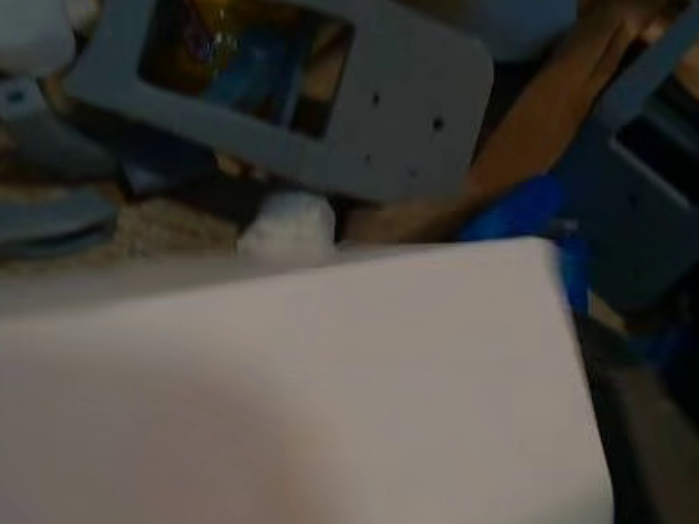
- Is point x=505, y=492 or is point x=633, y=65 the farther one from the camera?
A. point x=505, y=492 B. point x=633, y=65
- B. point x=633, y=65
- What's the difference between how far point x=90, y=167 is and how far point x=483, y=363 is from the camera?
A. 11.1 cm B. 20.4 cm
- A. 11.1 cm
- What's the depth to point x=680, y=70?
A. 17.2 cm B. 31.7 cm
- A. 17.2 cm
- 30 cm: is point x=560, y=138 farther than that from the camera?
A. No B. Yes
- A. No
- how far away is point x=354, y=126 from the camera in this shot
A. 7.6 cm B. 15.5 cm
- B. 15.5 cm
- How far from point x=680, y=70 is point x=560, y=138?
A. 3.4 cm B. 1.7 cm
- A. 3.4 cm
